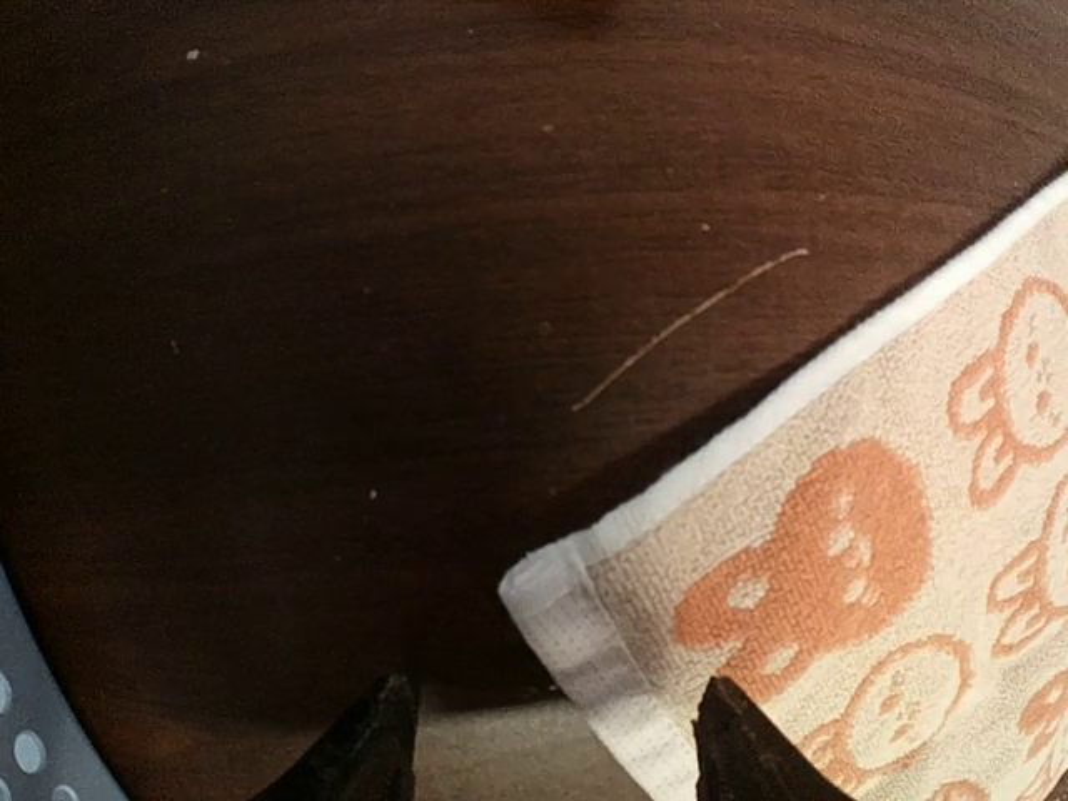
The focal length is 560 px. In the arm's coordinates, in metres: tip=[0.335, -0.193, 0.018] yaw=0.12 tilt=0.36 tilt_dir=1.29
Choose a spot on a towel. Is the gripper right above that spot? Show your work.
Towel: pixel (855, 558)
Spot straight below the gripper: (547, 683)
Offset right in the picture ≈ 0.067 m
Offset up in the picture ≈ 0.021 m
Picture right, in the arm's axes = (cos(yaw), sin(yaw)) = (cos(0.12), sin(0.12)) = (0.993, 0.120)
Picture up, in the arm's axes = (-sin(yaw), cos(yaw)) = (-0.120, 0.993)
Move = offset right × picture right + offset up × picture up = 0.067 × (0.993, 0.120) + 0.021 × (-0.120, 0.993) = (0.064, 0.029) m
Target = tip + move = (0.335, -0.193) + (0.064, 0.029) = (0.399, -0.164) m
Length of the move = √(0.064² + 0.029²) = 0.070 m
Lined up (within 0.02 m)? 0.070 ≥ 0.02, so no
